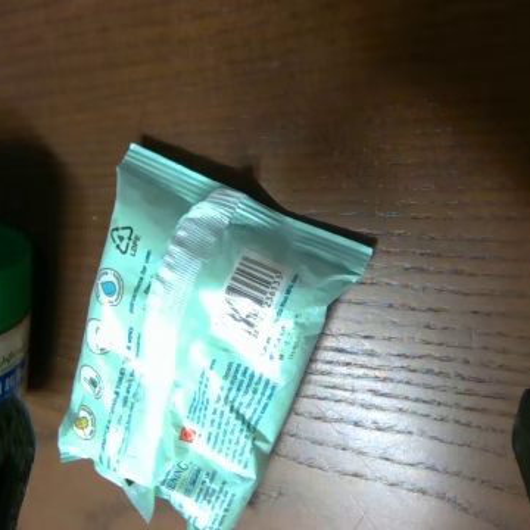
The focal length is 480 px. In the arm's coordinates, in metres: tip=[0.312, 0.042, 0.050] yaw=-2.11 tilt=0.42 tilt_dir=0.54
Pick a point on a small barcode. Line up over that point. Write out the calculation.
Small barcode: at (255, 284)
Going straight down, the gripper lands at: (339, 330)
Offset right in the image ≈ -0.021 m
Offset up in the image ≈ 0.018 m
Image right, in the arm's axes = (cos(yaw), sin(yaw)) = (cos(-2.11), sin(-2.11)) = (-0.513, -0.858)
Image up, in the arm's axes = (-sin(yaw), cos(yaw)) = (0.858, -0.513)
Move = offset right · image right + offset up · image up = -0.021 · (-0.513, -0.858) + 0.018 · (0.858, -0.513) = (0.026, 0.009) m
New position = tip + move = (0.312, 0.042) + (0.026, 0.009) = (0.338, 0.051) m
Distance to move = √(0.026² + 0.009²) = 0.028 m
Already lined up (within 0.02 m)? 0.028 ≥ 0.02, so no
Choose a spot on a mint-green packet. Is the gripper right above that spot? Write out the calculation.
Mint-green packet: at (221, 278)
Going straight down, the gripper lands at: (339, 330)
Offset right in the image ≈ -0.032 m
Offset up in the image ≈ 0.018 m
Image right, in the arm's axes = (cos(yaw), sin(yaw)) = (cos(-2.11), sin(-2.11)) = (-0.513, -0.858)
Image up, in the arm's axes = (-sin(yaw), cos(yaw)) = (0.858, -0.513)
Move = offset right · image right + offset up · image up = -0.032 · (-0.513, -0.858) + 0.018 · (0.858, -0.513) = (0.032, 0.018) m
New position = tip + move = (0.312, 0.042) + (0.032, 0.018) = (0.344, 0.060) m
Distance to move = √(0.032² + 0.018²) = 0.037 m
Lined up (within 0.02 m)? 0.037 ≥ 0.02, so no
